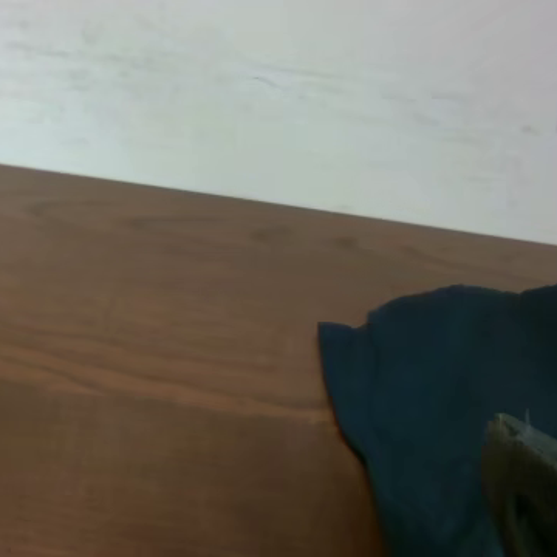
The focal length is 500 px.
What's the fingertip-to-target distance if the target is the navy cloth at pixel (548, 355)? Tell me briefly.
Something like 36.8 cm.
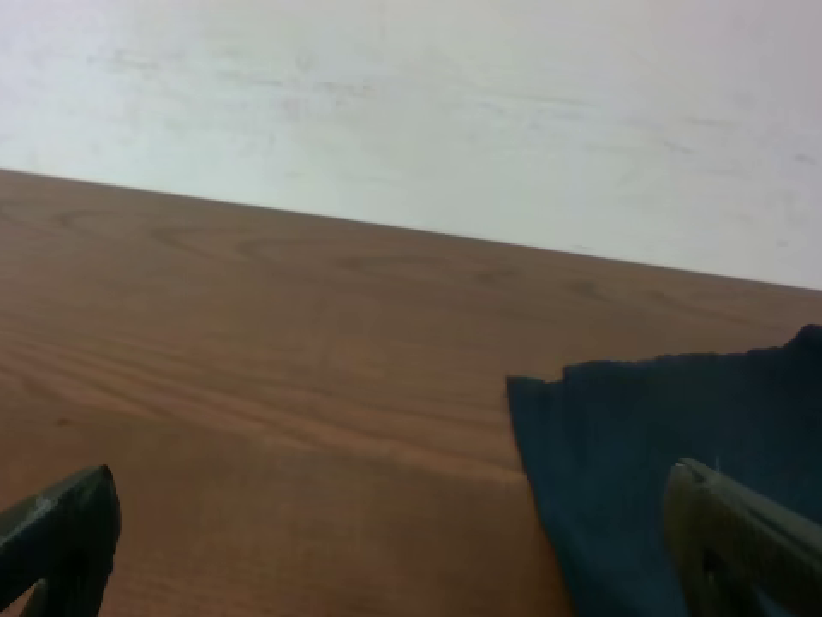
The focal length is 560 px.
What's the fingertip-to-target distance if the target is the navy cloth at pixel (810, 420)? Tell me briefly.
Something like 37.8 cm.
